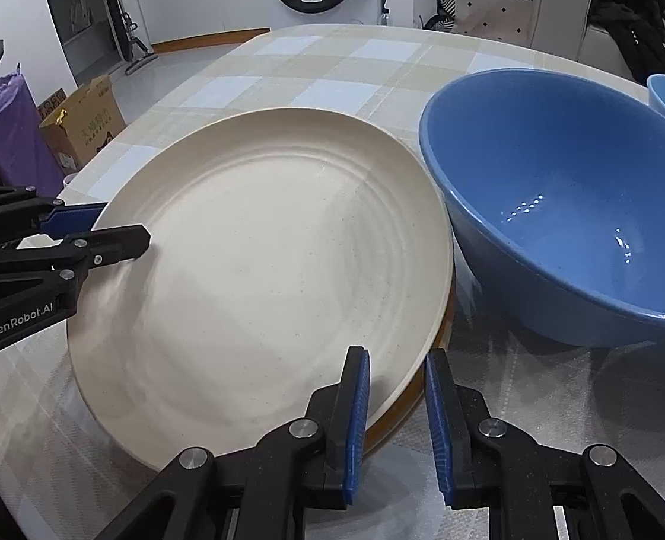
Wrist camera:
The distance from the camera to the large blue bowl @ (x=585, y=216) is 7.4 in.
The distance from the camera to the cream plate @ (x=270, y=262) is 7.5 in.
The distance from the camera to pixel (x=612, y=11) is 30.5 in.
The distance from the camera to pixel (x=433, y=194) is 5.9 in.
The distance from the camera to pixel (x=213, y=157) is 8.6 in.
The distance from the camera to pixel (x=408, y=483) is 5.6 in.
